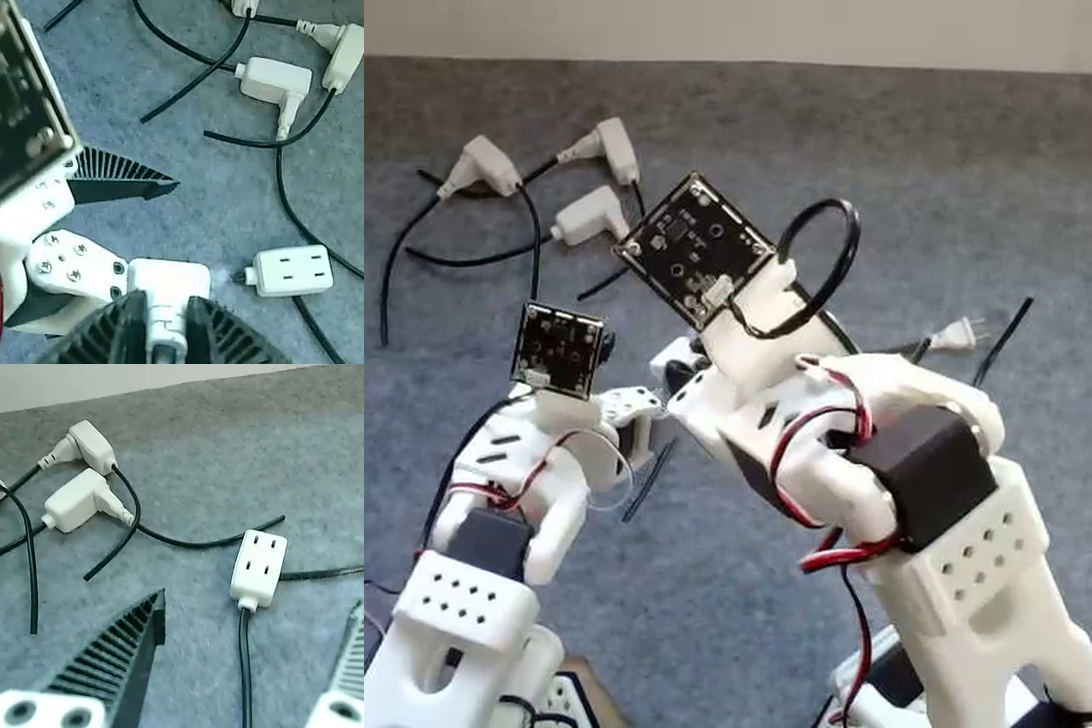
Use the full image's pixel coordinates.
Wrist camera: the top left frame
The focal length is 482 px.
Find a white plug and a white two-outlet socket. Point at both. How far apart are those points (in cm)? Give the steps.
White plug: pixel (167, 281), depth ~ 13.5 cm
White two-outlet socket: pixel (291, 271), depth ~ 31.4 cm
Offset across the image ~ 7.1 cm
Depth offset = 31.4 - 13.5 = 17.9 cm
Straight-line distance = sqrt(offset across the image**2 + depth offset**2) = sqrt(7.1**2 + 17.9**2) = 19.3 cm
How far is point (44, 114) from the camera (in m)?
0.098
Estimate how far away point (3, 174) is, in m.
0.104
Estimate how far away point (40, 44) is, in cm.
35.9
